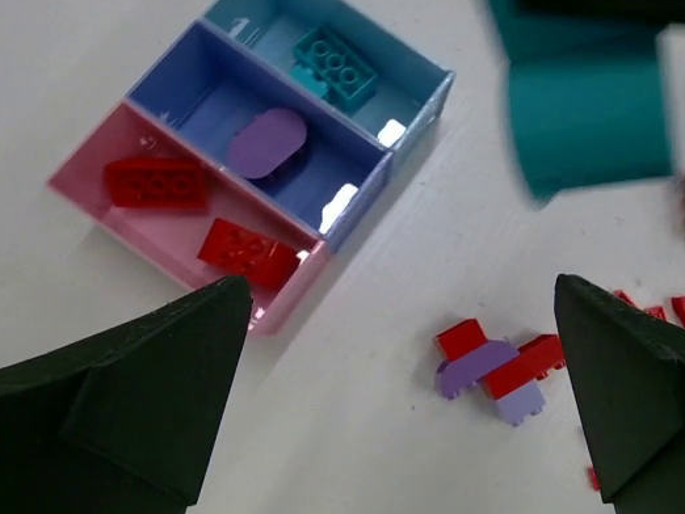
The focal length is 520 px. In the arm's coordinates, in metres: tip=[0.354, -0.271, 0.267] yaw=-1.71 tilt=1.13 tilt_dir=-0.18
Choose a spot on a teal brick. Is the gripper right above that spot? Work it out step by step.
Teal brick: pixel (333, 64)
Spot straight below the gripper: (386, 330)
Error right in the image ≈ -0.045 m
Error up in the image ≈ 0.210 m
Image right, in the arm's axes = (cos(yaw), sin(yaw)) = (cos(-1.71), sin(-1.71)) = (-0.139, -0.990)
Image up, in the arm's axes = (-sin(yaw), cos(yaw)) = (0.990, -0.139)
Move = error right * image right + error up * image up = -0.045 * (-0.139, -0.990) + 0.210 * (0.990, -0.139) = (0.214, 0.015) m
Goal = tip + move = (0.354, -0.271) + (0.214, 0.015) = (0.568, -0.256) m
Distance to move = sqrt(0.214^2 + 0.015^2) = 0.215 m
Lined up (within 0.02 m)? 0.215 >= 0.02, so no
